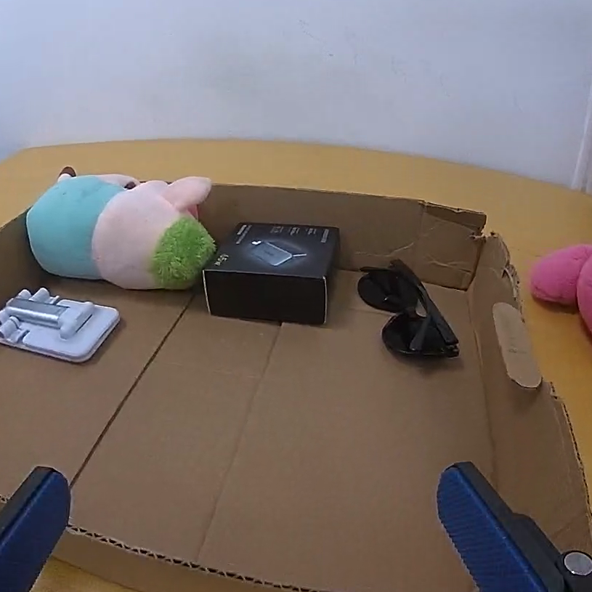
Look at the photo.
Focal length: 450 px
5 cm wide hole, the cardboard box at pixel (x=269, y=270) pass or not No
